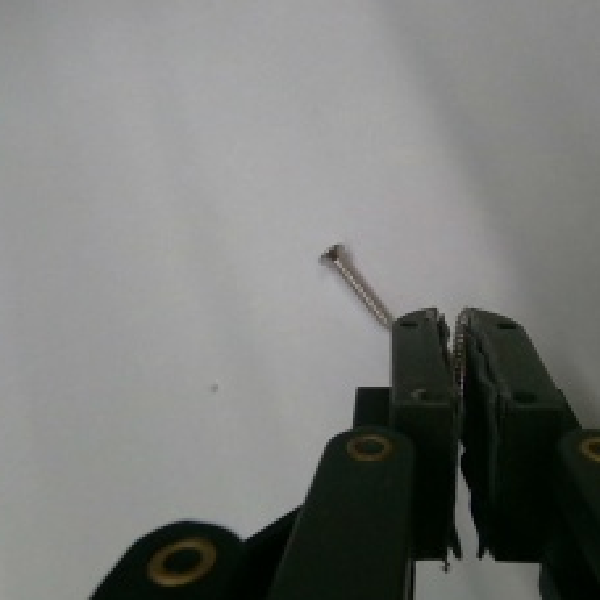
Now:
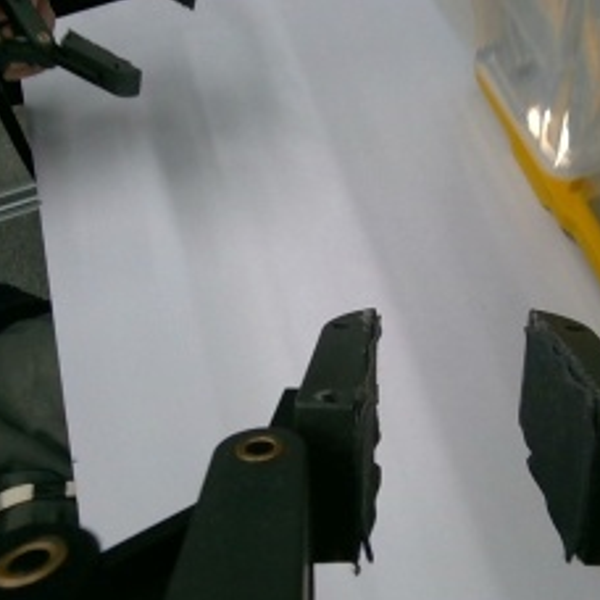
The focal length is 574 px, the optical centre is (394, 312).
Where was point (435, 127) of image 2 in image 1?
out of view
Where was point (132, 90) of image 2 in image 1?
moved
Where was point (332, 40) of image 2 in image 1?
out of view
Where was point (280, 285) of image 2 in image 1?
[185, 146]
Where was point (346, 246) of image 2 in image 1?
[340, 50]
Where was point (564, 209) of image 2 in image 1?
out of view
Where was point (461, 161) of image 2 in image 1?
out of view
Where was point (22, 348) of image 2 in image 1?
out of view
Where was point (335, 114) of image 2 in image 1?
out of view
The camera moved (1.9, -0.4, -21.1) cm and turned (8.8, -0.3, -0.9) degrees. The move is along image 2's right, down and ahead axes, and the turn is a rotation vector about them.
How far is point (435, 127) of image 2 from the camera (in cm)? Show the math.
Match in image 1: out of view, so can't triangulate
Depth ≈ 41.9 cm
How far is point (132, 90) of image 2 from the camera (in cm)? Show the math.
Match in image 1: it moved, so can't triangulate
Depth ≈ 32.5 cm
